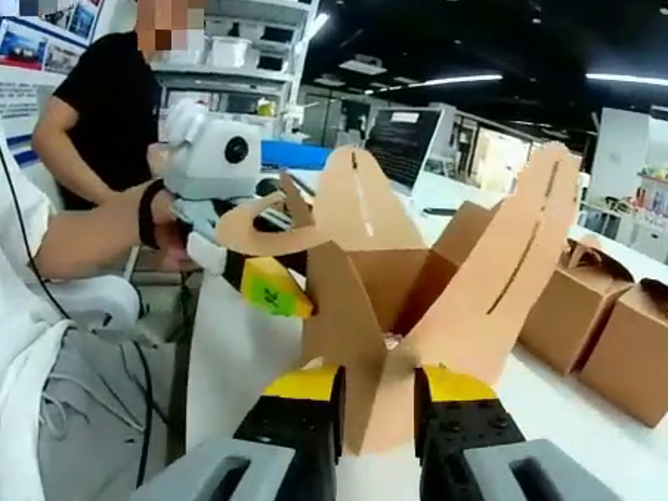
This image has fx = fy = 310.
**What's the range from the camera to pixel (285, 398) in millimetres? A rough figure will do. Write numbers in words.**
Eighty-seven millimetres

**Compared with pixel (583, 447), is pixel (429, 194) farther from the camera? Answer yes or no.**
Yes

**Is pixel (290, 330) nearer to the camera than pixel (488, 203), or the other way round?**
Pixel (290, 330)

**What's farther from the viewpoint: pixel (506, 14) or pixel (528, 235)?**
Pixel (506, 14)

